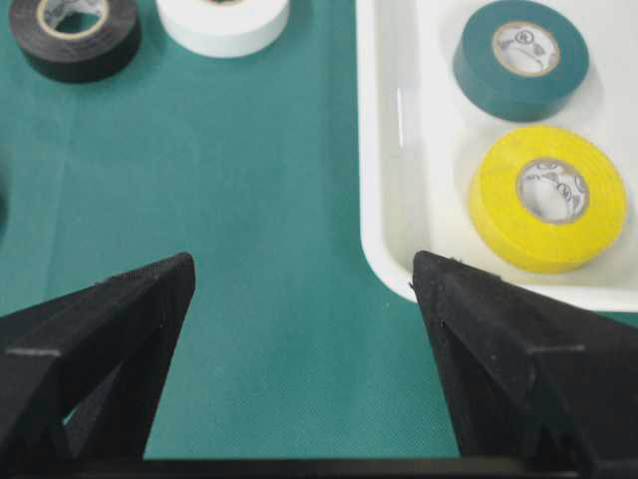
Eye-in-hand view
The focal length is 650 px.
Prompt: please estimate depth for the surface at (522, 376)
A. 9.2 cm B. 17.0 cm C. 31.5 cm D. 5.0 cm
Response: A

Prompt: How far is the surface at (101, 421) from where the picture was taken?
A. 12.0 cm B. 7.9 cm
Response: A

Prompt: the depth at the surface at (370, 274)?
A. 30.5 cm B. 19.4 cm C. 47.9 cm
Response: A

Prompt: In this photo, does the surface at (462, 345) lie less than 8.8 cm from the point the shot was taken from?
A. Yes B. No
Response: B

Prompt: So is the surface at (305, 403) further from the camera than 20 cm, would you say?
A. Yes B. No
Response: A

